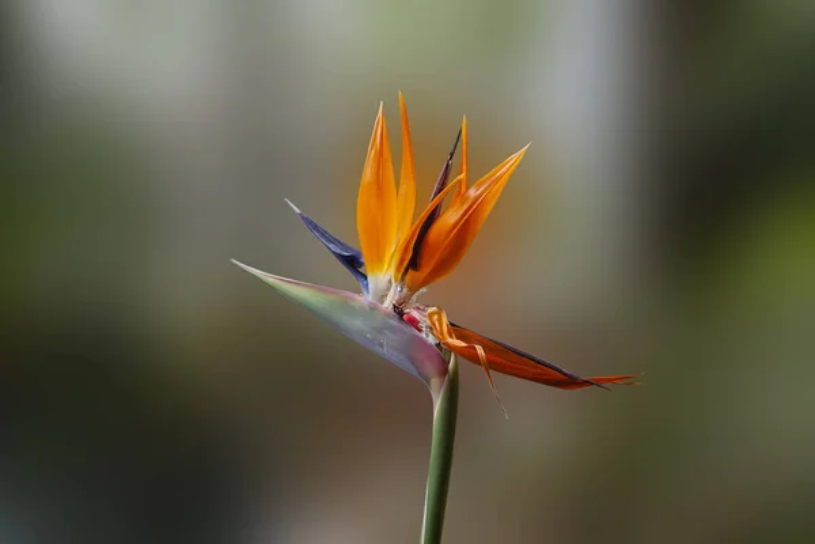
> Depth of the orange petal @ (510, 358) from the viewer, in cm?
44.8 cm.
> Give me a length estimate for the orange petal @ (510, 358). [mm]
126 mm.
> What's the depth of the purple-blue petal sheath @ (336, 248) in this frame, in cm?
48.2 cm.
